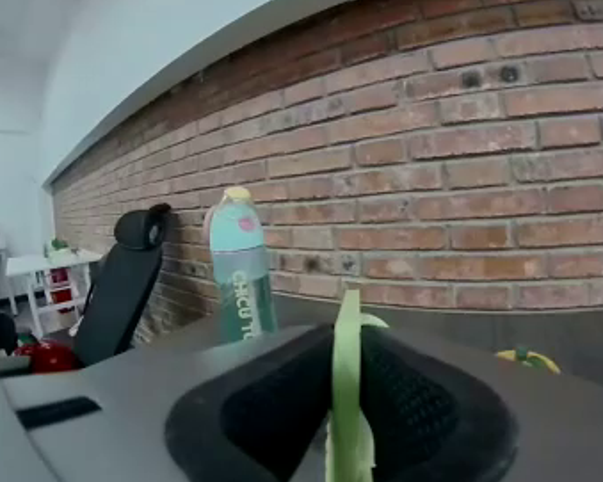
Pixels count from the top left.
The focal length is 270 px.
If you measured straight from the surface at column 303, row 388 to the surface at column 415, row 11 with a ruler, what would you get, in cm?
63.2cm

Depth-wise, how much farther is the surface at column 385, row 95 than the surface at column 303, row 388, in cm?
37.2cm

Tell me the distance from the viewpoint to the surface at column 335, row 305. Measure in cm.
61.8cm

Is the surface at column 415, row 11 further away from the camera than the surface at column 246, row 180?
No

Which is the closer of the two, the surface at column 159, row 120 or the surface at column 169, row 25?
The surface at column 169, row 25

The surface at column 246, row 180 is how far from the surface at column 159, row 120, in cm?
57.6cm

